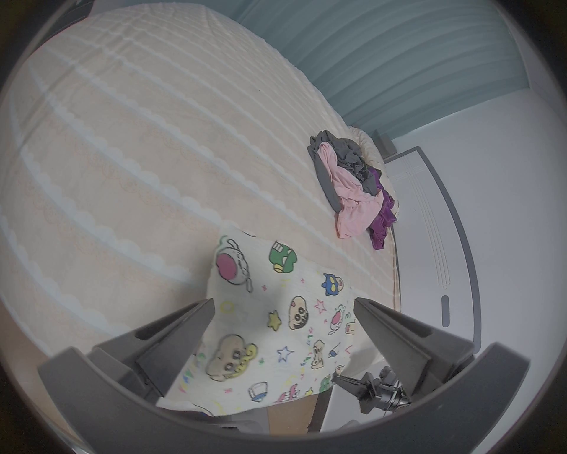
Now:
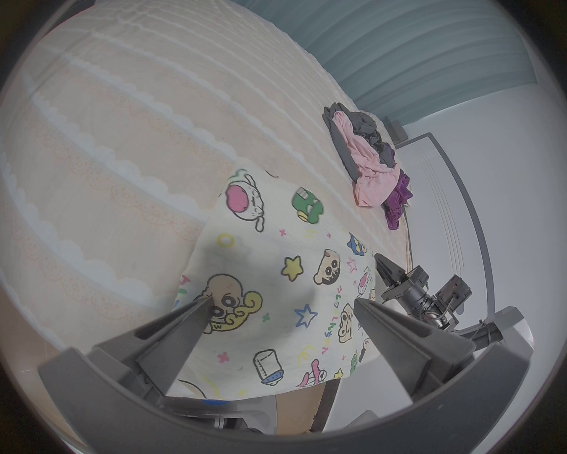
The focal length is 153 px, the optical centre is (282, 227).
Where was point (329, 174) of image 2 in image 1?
[310, 214]
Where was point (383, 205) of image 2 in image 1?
[367, 229]
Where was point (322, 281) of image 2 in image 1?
[294, 327]
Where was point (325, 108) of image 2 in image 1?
[311, 138]
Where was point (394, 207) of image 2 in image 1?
[379, 230]
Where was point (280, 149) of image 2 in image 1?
[261, 202]
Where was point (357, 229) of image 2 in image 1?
[337, 262]
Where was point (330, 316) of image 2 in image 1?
[306, 352]
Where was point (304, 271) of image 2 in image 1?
[282, 321]
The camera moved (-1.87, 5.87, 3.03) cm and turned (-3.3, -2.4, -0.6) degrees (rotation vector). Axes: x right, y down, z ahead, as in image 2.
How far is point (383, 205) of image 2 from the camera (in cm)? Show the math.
Match in image 1: (367, 229)
Lens distortion: too large to triangulate
Depth by eye ≈ 52.7 cm
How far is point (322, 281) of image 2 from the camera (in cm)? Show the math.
Match in image 1: (294, 327)
Lens distortion: too large to triangulate
Depth by eye ≈ 14.9 cm
